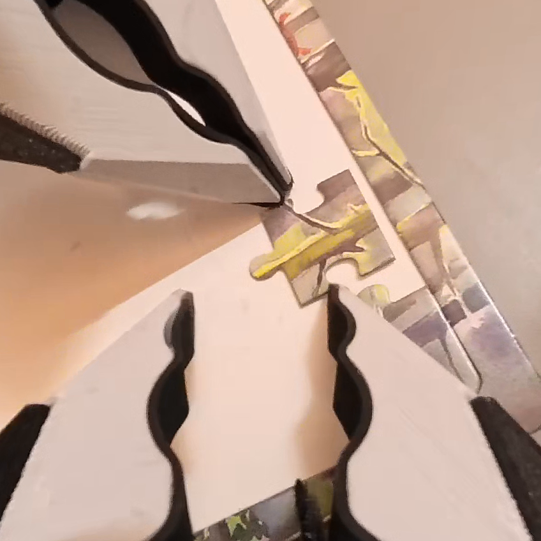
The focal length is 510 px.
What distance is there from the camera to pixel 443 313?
0.148 metres

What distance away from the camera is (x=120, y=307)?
0.563 feet

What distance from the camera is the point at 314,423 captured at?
0.146m

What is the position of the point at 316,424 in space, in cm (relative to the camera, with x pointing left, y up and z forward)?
(-1.3, -4.7, 14.6)

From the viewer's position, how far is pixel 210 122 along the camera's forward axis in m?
0.154

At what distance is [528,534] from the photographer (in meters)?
0.065

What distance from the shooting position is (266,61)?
18.7 centimetres

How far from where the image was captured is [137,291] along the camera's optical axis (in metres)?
0.172

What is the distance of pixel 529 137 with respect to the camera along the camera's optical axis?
0.158 m

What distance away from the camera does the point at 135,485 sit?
0.237 ft
